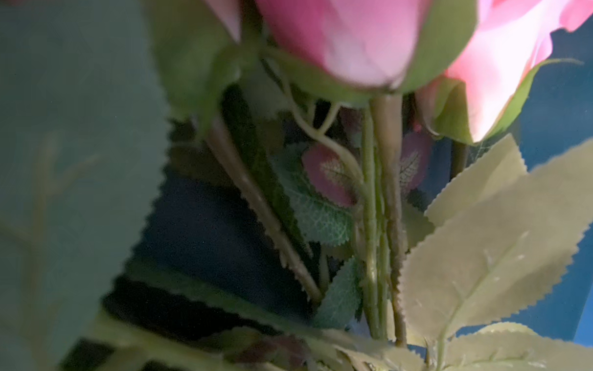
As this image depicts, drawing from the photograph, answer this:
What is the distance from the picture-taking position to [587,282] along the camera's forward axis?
312 millimetres

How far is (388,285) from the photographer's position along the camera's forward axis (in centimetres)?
9.7

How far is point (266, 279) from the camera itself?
0.343 ft

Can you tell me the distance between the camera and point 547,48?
9.5cm

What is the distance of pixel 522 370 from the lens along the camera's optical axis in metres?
0.09

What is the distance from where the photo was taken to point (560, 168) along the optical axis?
0.199ft

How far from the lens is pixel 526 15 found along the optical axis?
3.03 inches

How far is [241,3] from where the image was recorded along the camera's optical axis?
0.189ft

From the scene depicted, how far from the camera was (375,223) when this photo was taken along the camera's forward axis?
94mm

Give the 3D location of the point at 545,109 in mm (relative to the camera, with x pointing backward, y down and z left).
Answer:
(-192, -46, -161)

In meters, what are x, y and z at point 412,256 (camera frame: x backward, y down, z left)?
(-0.080, 0.017, -0.030)
